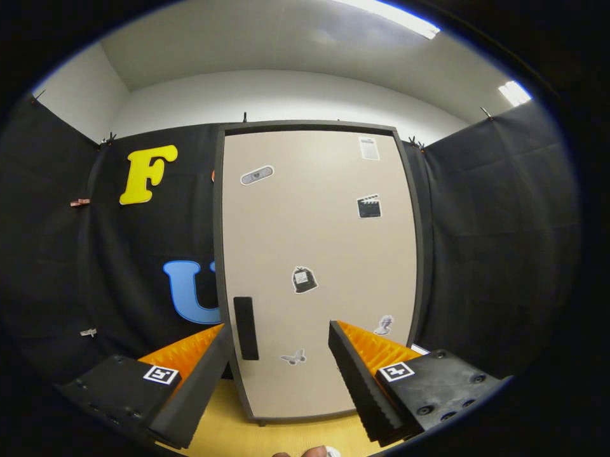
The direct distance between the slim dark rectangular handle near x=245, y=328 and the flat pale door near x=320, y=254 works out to 19 cm.
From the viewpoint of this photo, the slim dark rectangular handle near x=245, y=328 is 30 cm away.
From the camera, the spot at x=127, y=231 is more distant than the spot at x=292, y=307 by 33 cm.
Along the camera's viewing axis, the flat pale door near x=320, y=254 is 34 cm out.
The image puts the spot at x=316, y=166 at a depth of 35 cm.
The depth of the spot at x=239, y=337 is 30 cm.
